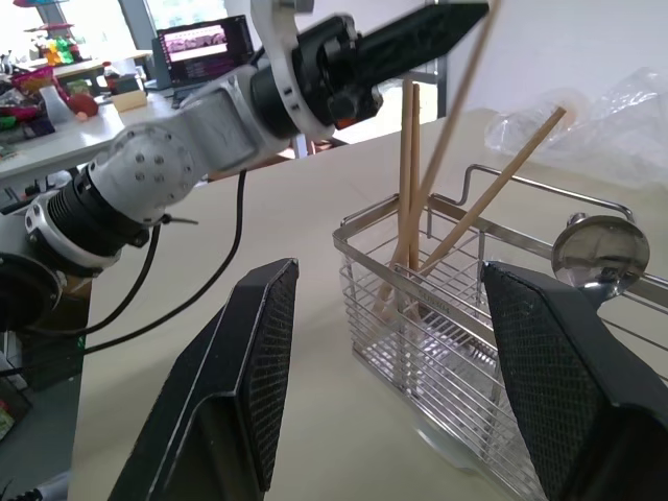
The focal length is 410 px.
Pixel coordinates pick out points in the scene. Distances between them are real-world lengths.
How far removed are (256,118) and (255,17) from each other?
5.7 centimetres

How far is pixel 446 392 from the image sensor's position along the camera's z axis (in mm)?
314

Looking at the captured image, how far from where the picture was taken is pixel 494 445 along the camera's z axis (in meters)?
0.268

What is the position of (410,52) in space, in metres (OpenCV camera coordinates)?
(0.044, -0.107, 0.221)

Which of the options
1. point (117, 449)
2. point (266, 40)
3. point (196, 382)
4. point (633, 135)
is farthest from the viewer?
point (633, 135)

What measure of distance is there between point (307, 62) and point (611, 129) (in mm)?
472

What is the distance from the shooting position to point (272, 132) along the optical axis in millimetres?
267

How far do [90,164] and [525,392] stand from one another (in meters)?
0.285

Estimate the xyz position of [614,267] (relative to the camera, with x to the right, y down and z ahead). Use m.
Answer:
(0.154, 0.009, 0.220)

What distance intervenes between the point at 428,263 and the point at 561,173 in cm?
44.8

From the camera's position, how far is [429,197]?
0.313m

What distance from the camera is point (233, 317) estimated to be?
0.230 ft

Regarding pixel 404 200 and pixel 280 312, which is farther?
pixel 404 200

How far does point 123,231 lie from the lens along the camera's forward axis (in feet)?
0.926

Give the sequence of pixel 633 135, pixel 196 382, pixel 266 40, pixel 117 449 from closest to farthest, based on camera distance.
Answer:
1. pixel 196 382
2. pixel 266 40
3. pixel 117 449
4. pixel 633 135

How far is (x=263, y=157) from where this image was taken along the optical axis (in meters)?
0.281

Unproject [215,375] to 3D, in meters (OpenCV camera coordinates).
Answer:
(-0.017, 0.018, 0.061)

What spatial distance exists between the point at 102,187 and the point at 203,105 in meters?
0.083

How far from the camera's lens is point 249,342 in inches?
2.57

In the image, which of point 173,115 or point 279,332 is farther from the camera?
point 173,115

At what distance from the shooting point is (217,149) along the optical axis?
0.880 ft

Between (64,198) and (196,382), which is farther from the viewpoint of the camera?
(64,198)

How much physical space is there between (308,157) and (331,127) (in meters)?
0.521
